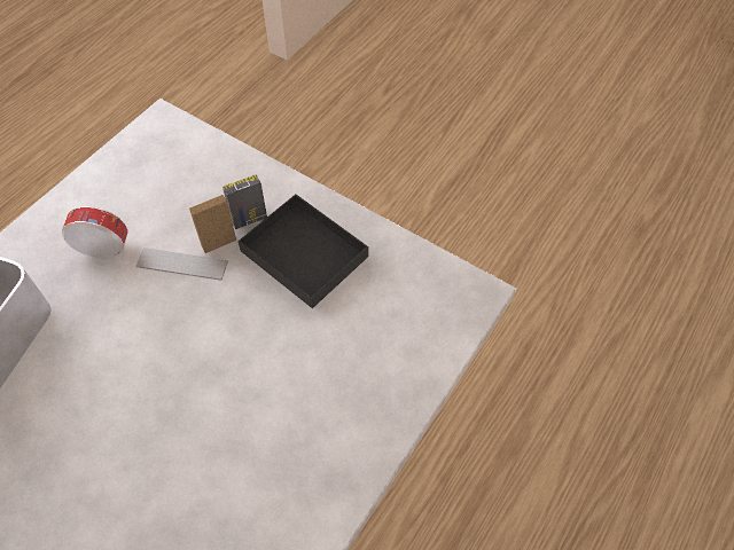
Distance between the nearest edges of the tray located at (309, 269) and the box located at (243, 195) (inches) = 0.6
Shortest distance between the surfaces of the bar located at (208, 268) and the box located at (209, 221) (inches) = 0.3
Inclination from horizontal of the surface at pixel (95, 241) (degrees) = 90
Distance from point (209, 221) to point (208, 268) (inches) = 2.9
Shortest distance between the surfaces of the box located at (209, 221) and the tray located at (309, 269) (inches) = 0.7
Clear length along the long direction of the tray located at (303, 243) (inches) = 5.7
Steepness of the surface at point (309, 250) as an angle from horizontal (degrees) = 0
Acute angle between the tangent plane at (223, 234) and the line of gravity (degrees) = 0
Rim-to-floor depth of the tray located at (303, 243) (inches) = 0.9
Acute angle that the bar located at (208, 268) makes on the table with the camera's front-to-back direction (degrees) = 81
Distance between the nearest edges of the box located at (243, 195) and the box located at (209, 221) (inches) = 0.3
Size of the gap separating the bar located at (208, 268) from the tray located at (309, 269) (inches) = 1.0
